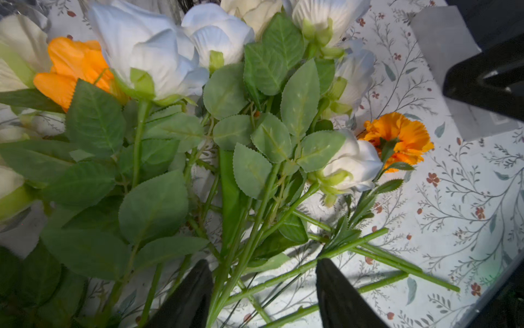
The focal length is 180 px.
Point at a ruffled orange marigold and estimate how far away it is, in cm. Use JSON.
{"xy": [403, 139], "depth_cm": 20.5}
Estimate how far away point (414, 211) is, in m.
0.231
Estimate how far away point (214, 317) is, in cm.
13.5
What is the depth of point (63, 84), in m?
0.144
